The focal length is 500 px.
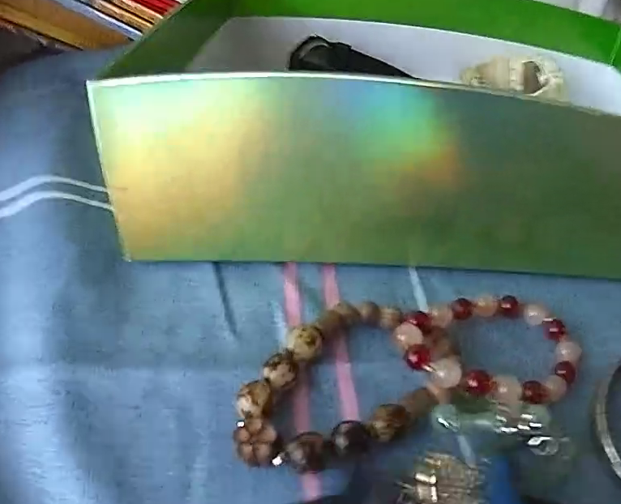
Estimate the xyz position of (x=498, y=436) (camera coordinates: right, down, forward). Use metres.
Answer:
(0.050, 0.050, 0.122)

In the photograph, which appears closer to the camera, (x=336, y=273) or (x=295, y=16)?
(x=336, y=273)

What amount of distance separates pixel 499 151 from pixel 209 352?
0.110 metres

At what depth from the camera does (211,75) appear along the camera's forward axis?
135 millimetres

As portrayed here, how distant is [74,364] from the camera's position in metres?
0.149

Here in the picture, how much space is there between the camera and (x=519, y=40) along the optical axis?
11.90 inches

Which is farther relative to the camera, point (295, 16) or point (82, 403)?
point (295, 16)

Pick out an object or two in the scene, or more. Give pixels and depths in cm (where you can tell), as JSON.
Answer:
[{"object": "green box", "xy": [427, 202], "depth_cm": 16.0}, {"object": "gold trinket", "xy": [435, 494], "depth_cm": 11.4}, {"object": "brown bead bracelet", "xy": [297, 389]}]

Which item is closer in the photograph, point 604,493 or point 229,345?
point 604,493

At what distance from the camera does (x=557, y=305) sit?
0.554 feet

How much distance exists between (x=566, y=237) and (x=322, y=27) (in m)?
0.217

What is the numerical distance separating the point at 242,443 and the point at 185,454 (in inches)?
0.72

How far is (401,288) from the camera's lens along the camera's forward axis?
0.175 metres

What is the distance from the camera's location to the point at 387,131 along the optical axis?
144 millimetres

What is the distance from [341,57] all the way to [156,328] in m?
0.201

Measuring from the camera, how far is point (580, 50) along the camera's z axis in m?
0.298

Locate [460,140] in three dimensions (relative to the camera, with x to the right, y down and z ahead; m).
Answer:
(0.043, -0.035, 0.143)

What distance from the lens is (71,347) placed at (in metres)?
0.154
